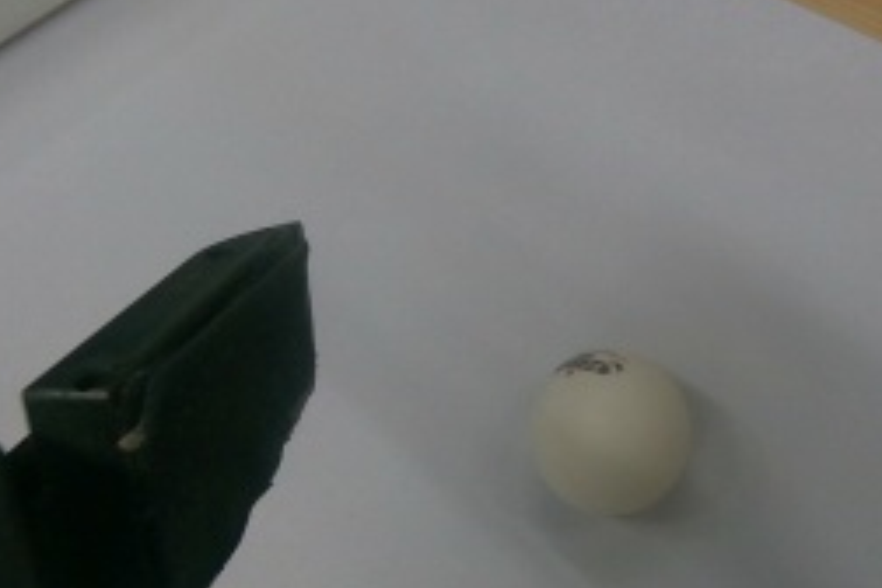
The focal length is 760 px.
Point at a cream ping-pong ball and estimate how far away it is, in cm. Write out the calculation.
Pixel: (614, 439)
Opposite edges: (533, 432), (691, 432)
Apparent size = 691 - 533 = 158 px
Physical size: about 3.8 cm
Distance from the camera = focal length * physical size / apparent size = 760 * 3.8 / 158 = 18.3 cm
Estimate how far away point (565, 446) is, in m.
0.180
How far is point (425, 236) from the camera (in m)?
0.251
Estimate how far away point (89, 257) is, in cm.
25.4
